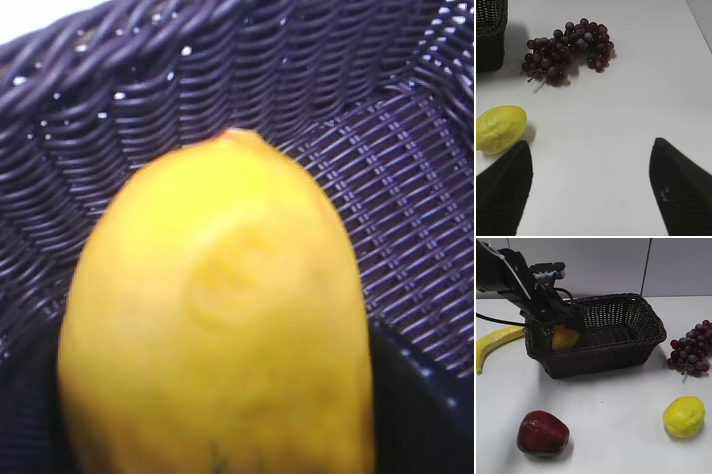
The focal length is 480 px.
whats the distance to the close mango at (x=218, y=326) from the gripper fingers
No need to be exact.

It measures 4 cm.

